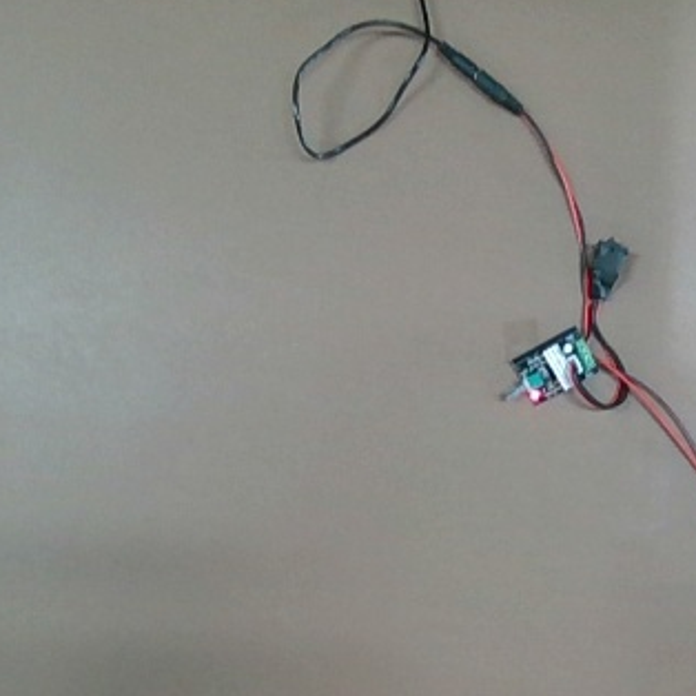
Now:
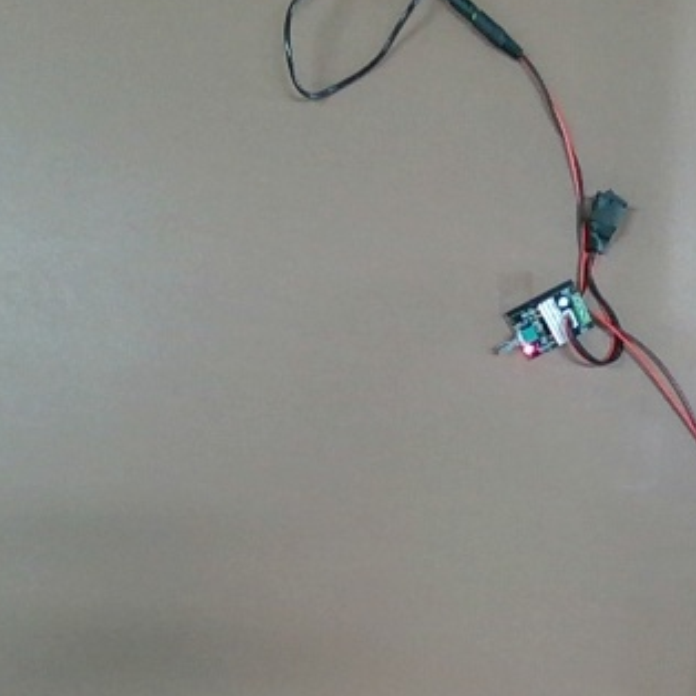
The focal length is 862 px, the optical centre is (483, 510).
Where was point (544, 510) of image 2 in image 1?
[553, 553]
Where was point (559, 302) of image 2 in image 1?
[564, 348]
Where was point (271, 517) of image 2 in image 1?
[285, 564]
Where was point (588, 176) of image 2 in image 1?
[590, 225]
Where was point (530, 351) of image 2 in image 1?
[537, 396]
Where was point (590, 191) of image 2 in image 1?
[592, 240]
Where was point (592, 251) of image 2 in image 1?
[596, 298]
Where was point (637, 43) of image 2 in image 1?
[634, 96]
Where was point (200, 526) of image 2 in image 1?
[216, 573]
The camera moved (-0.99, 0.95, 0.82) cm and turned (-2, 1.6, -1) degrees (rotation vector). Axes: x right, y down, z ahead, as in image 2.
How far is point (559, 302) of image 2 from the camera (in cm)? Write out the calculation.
Match in image 1: (564, 348)
Lens distortion: small
With the camera's turn undone = (564, 348) rotated by (2, -1.6, 1) degrees = (543, 318)
Disparity in x = 543 - 559 = -16 px
Pixels from centre = 543 - 483 = 60 px
Depth = (focal length · move right - pixels from centre · move ahead) / disparity = (862 · (-0.99) - 60 · 0.82) / (-16) = (-853.38 - 49.2) / (-16) = -902.58 / (-16) = 56.4 cm
